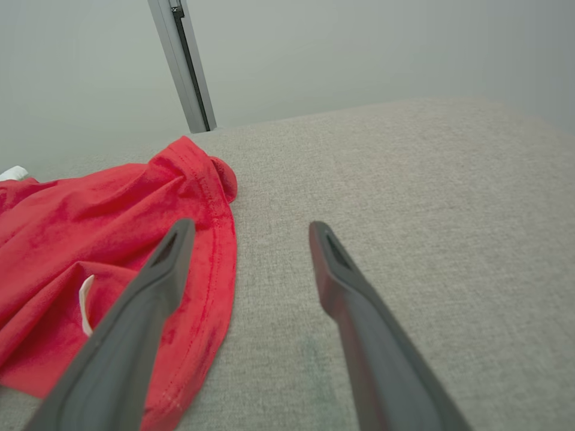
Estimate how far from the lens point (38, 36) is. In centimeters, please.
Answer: Depth: 47.9 cm.
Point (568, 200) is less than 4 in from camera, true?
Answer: No
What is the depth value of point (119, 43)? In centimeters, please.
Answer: 50.7 cm, roughly.
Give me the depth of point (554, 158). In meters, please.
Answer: Roughly 0.242 m.
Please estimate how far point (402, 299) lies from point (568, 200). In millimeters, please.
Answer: The distance is about 144 mm.
